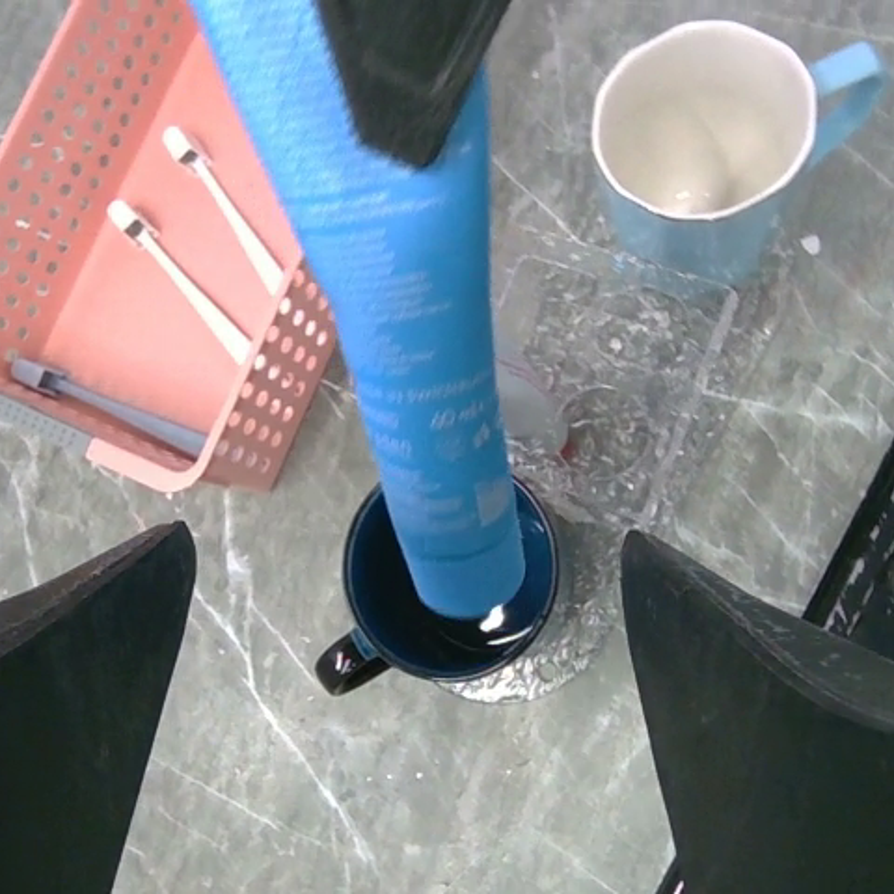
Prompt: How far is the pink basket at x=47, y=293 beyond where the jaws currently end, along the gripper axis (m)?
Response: Close to 0.307 m.

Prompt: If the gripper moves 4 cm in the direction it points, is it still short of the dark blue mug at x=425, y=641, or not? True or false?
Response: true

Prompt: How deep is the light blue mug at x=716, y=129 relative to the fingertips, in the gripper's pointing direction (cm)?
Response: I'd say 26.3 cm.

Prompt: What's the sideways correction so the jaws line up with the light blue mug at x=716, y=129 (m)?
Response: 0.130 m right, approximately.

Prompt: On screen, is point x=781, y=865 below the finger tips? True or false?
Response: True.

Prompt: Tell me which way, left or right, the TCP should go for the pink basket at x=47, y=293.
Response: I'd say left.

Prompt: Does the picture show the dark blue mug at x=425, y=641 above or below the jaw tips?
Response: The dark blue mug at x=425, y=641 appears below the jaw tips in the picture.

